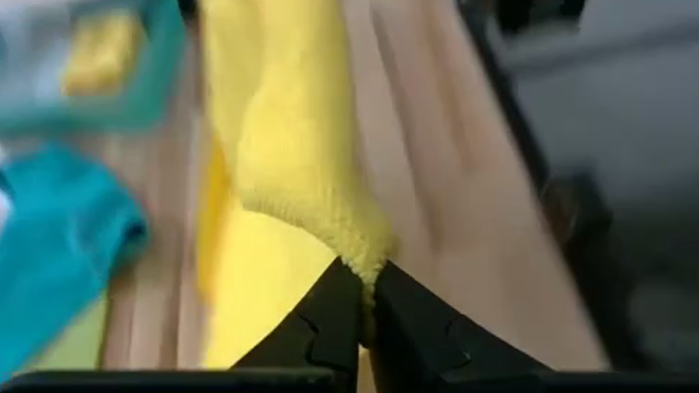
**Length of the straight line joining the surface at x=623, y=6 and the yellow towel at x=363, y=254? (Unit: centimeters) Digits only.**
190

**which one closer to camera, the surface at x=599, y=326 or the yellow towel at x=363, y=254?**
yellow towel at x=363, y=254

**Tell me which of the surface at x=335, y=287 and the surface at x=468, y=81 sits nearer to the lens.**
surface at x=335, y=287

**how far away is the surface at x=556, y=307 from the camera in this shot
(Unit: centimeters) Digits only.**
34

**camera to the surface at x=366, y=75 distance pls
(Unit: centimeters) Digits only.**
50

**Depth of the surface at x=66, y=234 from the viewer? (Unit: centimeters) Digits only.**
42

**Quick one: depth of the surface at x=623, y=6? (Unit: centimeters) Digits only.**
162

